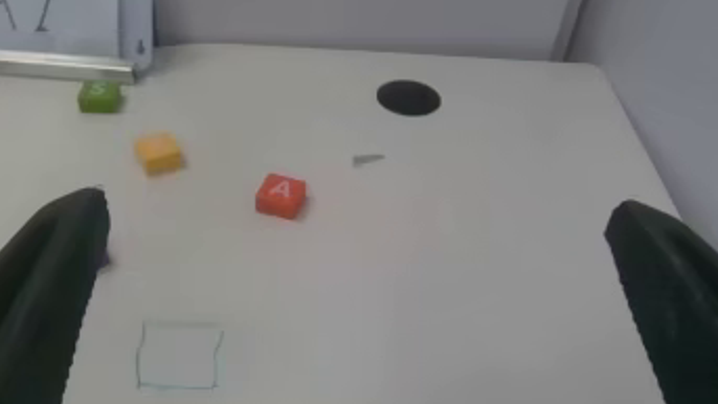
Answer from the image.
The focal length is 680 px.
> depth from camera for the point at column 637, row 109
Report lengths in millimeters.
644 millimeters.
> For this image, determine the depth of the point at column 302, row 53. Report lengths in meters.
0.684 meters.
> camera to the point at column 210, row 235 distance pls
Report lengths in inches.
18.9 inches.
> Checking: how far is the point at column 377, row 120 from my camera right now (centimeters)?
60.7 centimeters.
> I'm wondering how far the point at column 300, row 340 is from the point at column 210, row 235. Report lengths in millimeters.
112 millimeters.
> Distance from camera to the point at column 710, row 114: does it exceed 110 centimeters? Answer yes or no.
No.
